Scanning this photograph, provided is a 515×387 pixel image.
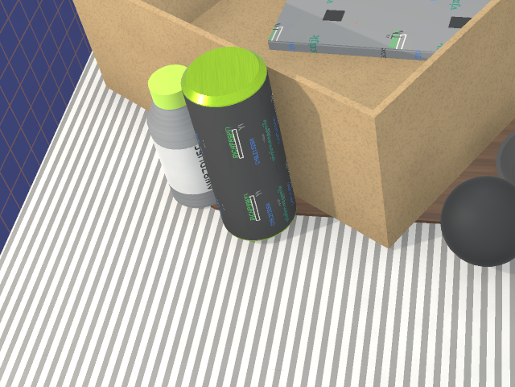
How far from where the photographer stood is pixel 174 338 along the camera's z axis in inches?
23.23

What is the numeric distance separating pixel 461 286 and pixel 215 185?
0.561ft

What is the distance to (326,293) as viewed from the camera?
0.593m

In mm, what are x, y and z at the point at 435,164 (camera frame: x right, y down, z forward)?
(118, -19, 602)

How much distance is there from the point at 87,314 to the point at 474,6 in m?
0.393

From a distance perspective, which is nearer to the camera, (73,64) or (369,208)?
(369,208)

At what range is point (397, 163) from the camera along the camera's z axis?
561 millimetres

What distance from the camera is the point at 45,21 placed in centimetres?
125.3

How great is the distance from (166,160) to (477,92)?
215mm

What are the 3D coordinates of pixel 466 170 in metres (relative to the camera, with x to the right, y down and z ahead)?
(0.147, -0.016, 0.639)

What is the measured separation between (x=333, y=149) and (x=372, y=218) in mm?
56

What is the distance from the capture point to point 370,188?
57.1 centimetres

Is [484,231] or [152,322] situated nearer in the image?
[484,231]

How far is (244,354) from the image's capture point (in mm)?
573

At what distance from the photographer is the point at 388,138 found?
539 millimetres

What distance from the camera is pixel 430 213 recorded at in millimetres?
619

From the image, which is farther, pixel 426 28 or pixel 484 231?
pixel 426 28

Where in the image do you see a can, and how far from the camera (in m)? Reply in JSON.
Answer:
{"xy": [241, 141], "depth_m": 0.554}
